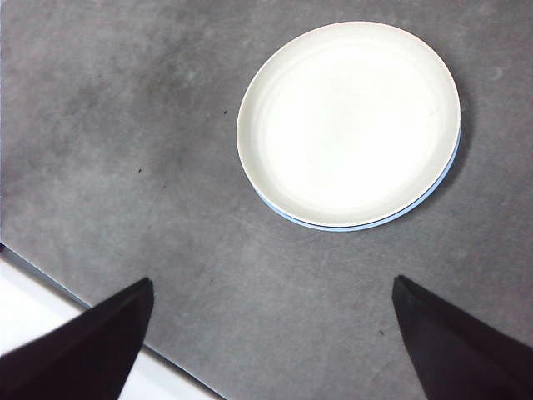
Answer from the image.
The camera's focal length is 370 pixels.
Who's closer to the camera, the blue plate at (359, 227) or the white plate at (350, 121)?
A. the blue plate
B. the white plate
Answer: A.
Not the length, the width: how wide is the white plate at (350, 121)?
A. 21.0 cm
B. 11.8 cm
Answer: A.
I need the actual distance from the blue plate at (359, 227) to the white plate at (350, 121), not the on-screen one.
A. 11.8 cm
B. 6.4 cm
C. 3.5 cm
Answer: A.
